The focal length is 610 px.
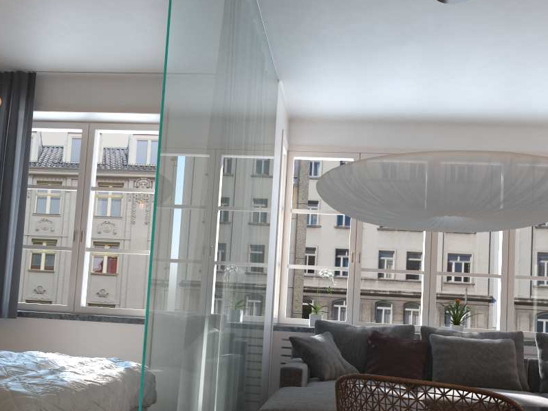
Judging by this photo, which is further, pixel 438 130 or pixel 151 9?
pixel 438 130

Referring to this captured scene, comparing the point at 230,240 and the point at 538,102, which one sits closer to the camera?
the point at 230,240

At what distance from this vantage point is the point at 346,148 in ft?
19.2

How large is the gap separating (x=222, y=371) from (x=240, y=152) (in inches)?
47.3

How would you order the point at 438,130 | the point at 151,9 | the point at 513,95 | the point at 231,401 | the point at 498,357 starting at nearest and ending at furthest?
the point at 231,401
the point at 151,9
the point at 498,357
the point at 513,95
the point at 438,130

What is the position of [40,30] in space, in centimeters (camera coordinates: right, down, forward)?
(-164, -122, 442)

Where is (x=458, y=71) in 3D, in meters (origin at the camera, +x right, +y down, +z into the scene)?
(1.38, -0.99, 4.66)

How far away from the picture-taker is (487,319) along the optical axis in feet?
179

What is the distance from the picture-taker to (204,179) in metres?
2.60

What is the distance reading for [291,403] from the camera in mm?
3199

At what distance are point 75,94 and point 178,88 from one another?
3.35 metres

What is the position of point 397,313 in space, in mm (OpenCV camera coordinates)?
(12100, 10497, 58600)

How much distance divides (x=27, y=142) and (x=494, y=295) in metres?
55.2

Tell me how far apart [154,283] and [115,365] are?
206cm

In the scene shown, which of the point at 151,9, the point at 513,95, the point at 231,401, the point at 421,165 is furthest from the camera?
the point at 513,95

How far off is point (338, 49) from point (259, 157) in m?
0.99

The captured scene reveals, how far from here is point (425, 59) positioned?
4487 millimetres

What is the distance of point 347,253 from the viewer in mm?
62102

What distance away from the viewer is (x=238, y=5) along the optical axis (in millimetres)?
3235

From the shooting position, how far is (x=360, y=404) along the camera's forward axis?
1980 millimetres

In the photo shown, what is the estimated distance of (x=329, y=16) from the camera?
13.0 ft

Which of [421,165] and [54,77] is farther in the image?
[54,77]

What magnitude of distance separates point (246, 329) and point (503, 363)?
2092mm
